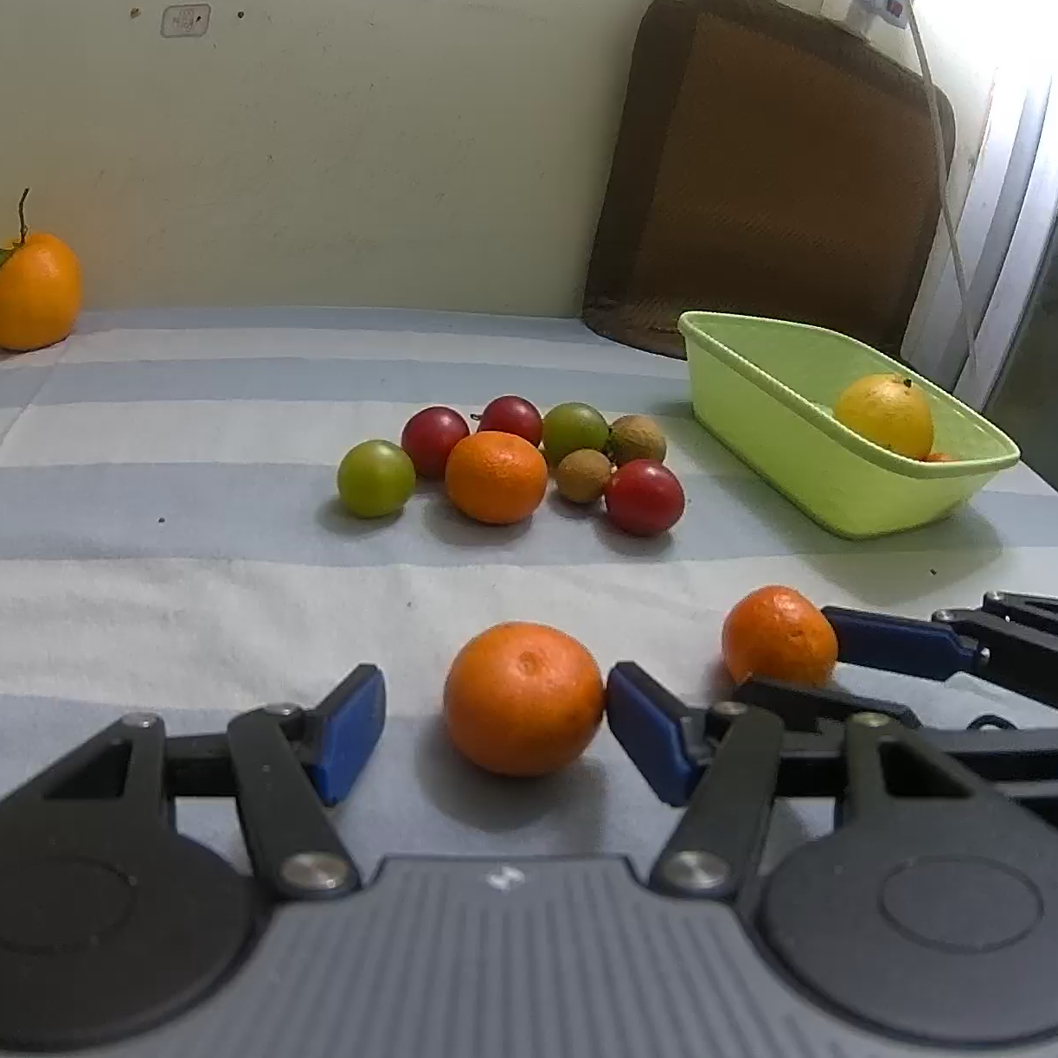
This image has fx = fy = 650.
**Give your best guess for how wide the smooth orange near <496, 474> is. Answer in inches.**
It measures about 1.5 in.

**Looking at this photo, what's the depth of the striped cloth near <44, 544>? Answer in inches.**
I'd estimate 7.5 in.

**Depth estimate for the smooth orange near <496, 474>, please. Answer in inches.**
Looks like 9.0 in.

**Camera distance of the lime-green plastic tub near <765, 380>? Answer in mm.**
Somewhere near 272 mm.

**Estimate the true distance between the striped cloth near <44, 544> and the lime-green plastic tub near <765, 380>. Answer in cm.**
roughly 30.6 cm

